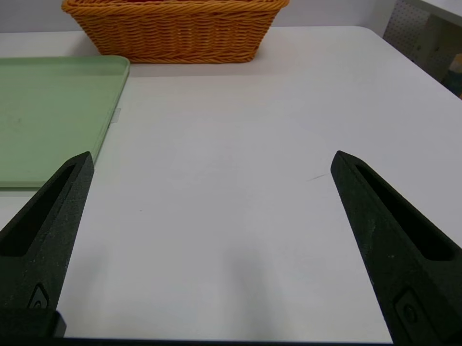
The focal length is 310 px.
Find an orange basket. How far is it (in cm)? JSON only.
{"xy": [174, 31], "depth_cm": 41.3}
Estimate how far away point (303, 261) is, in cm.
20.9
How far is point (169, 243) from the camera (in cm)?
22.3
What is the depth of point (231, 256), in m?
0.213
